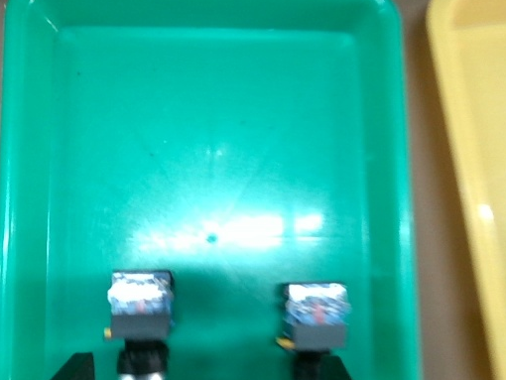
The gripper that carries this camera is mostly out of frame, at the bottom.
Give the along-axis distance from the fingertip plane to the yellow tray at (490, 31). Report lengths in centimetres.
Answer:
14.2 cm.
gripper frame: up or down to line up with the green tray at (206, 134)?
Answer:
Move up.
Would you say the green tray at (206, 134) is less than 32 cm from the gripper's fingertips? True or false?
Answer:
True
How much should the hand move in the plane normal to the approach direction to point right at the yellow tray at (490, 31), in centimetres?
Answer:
Move 20.2 cm right and 19.0 cm up.
